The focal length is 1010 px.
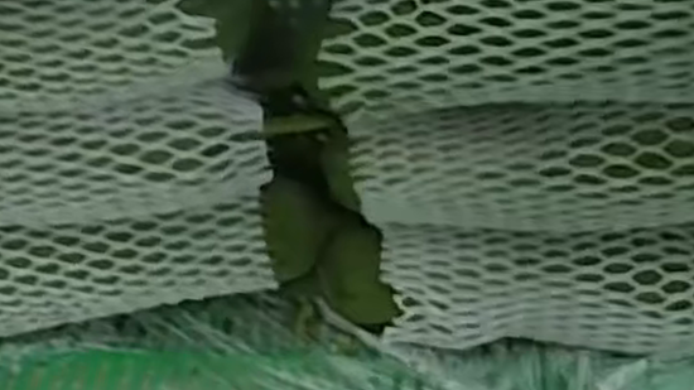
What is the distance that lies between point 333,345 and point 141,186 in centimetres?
15.6

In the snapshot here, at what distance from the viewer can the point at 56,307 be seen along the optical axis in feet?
1.919

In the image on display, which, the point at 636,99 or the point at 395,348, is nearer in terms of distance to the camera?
the point at 636,99

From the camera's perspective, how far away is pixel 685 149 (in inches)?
19.90

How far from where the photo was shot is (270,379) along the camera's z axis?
586mm

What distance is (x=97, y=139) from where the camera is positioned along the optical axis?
53.9 cm

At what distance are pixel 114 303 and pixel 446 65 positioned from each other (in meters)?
0.242

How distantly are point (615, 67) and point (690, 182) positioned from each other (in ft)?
0.240

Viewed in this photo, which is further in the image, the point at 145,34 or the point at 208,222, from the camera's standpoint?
the point at 208,222

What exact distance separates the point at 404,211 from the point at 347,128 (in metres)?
0.056

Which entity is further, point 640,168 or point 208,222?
point 208,222

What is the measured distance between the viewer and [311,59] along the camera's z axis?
1.745 feet

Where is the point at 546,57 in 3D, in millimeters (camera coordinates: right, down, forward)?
(95, -66, 493)

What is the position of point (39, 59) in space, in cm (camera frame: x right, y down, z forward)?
(-15.6, -6.9, 50.8)

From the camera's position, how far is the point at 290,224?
23.04 inches

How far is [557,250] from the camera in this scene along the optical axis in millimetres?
566

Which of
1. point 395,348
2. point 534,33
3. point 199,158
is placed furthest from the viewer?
point 395,348

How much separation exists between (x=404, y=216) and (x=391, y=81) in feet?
0.271

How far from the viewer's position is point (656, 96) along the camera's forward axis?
0.501 metres

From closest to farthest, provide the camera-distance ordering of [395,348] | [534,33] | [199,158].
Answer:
1. [534,33]
2. [199,158]
3. [395,348]

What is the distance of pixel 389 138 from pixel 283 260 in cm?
9.7

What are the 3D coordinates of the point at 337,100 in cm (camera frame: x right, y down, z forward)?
(-0.5, -5.0, 54.1)

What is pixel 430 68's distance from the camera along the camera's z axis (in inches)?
20.26
